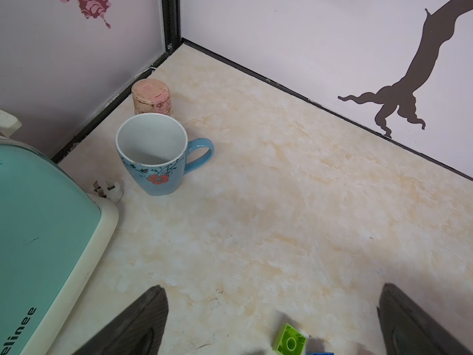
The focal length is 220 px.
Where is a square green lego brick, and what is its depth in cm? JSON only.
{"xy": [290, 341], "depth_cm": 29.2}
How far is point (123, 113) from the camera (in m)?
0.41
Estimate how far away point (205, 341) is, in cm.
27.9
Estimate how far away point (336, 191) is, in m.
0.47
